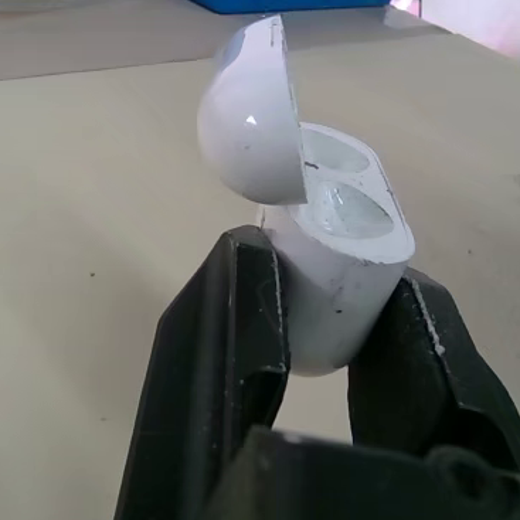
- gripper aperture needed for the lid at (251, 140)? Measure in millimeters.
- It's about 12 millimeters across.
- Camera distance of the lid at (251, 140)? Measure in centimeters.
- It's roughly 6 centimeters from the lens.
